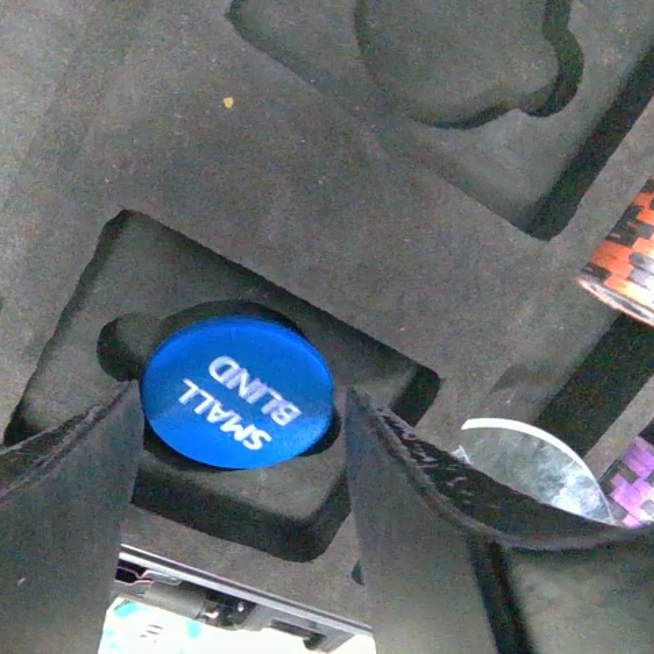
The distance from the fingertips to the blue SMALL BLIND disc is 0.3 inches.
